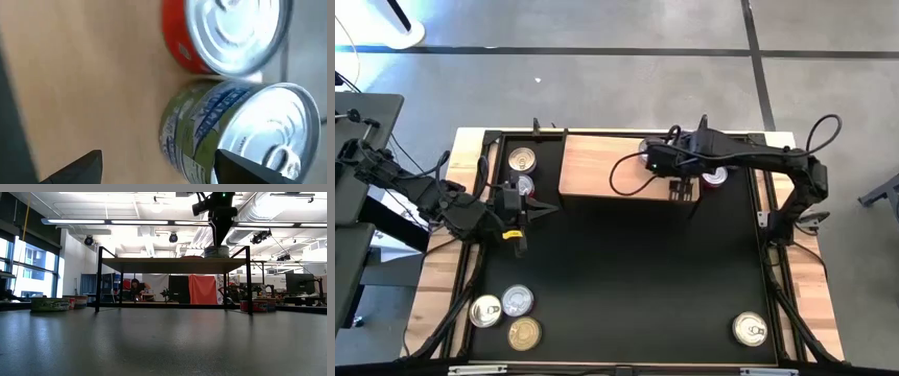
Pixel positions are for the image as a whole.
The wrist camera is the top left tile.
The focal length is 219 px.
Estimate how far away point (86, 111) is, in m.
0.145
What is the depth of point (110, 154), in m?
0.159
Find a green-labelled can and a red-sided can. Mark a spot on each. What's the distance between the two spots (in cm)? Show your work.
Green-labelled can: pixel (237, 144), depth ≈ 12.0 cm
Red-sided can: pixel (227, 33), depth ≈ 13.6 cm
Difference across the image ≈ 6.7 cm
Depth difference = 13.6 - 12.0 = 1.6 cm
Straight-line distance = √(difference across the image² + depth difference²) = √(6.7² + 1.6²) = 6.9 cm
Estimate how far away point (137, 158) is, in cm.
16.9
